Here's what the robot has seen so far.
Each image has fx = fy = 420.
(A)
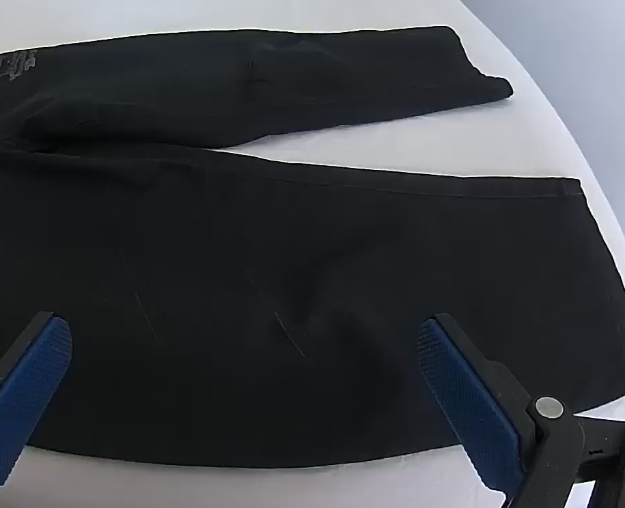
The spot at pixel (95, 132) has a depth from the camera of 32 cm.
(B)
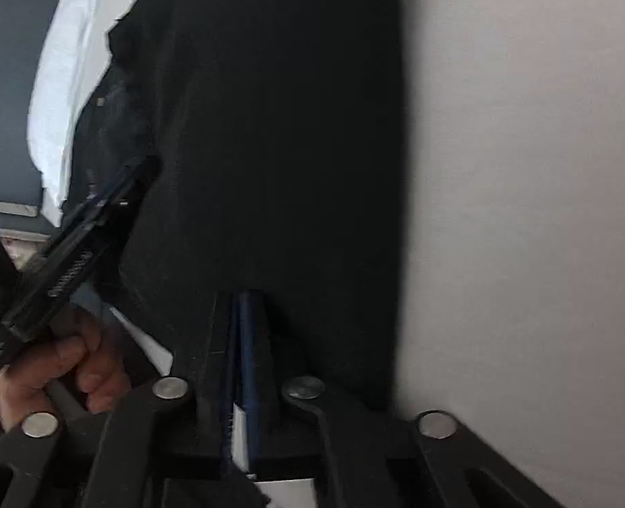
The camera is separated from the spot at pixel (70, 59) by 110 cm.
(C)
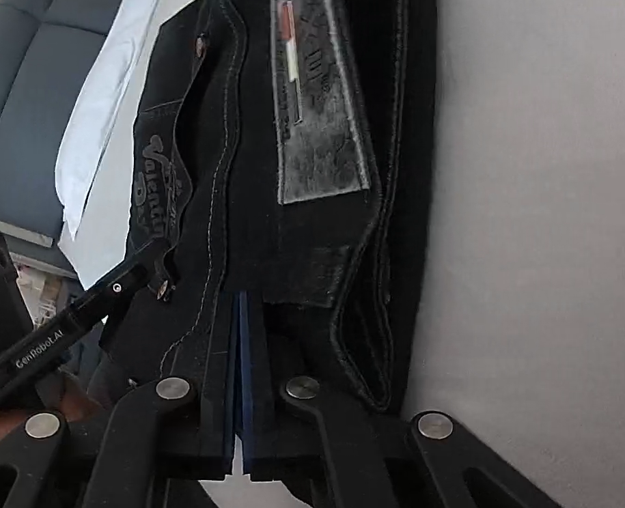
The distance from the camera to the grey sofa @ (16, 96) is 145 cm.
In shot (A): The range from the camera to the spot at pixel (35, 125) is 31 cm.
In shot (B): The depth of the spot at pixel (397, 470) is 7 cm.
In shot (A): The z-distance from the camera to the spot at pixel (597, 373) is 23 cm.
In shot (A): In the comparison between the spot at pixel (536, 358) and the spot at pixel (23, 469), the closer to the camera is the spot at pixel (23, 469).
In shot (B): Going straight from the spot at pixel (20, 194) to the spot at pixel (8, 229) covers 16 cm.
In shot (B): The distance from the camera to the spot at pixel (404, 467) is 7 cm.
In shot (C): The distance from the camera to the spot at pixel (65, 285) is 168 cm.
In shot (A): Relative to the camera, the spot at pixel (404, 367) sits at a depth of 23 cm.
